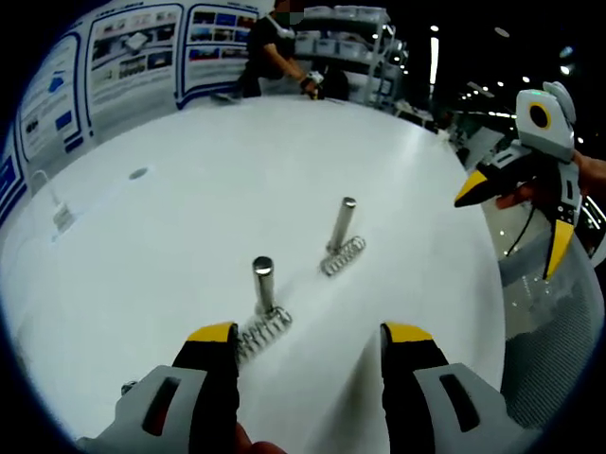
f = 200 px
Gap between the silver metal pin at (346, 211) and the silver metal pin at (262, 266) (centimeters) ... 7.7 cm
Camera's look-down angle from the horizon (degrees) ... 42 deg
